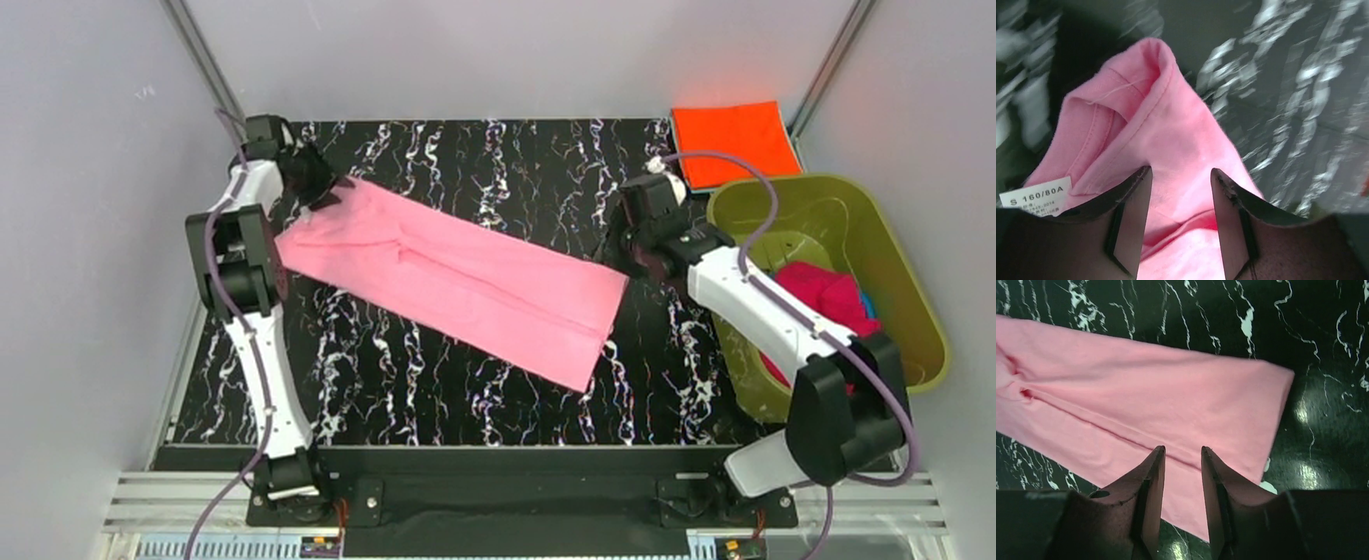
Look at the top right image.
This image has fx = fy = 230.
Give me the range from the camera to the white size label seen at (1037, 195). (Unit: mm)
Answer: About 117 mm.
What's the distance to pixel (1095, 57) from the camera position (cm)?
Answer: About 11.0 cm.
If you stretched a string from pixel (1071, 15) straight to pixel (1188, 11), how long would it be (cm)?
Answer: About 6.3 cm.
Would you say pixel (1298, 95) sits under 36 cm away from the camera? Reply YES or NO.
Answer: YES.
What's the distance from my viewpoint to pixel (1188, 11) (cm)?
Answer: About 12.8 cm.
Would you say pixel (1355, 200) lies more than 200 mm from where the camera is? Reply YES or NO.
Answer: YES.
